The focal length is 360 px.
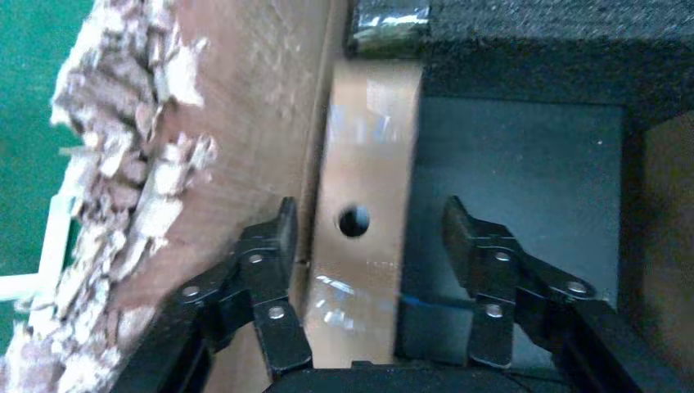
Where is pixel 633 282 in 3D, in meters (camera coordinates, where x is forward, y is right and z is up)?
(0.236, 0.191, -0.055)

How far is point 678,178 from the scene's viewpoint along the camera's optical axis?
0.762 ft

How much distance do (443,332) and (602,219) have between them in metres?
0.134

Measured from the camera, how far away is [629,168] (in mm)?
238

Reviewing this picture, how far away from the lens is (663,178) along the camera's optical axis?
0.234 m

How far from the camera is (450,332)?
25.8cm

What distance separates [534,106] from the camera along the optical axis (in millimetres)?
250

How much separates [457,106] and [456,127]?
1.5 centimetres

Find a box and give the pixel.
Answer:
[524, 41]

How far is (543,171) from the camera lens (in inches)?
9.77

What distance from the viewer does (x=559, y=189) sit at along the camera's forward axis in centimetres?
24.6

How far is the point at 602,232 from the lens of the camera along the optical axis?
9.47 inches

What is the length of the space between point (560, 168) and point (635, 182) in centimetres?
4.8

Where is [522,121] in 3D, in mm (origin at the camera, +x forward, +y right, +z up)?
(251, 124, 56)

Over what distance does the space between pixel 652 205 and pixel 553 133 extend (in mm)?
79
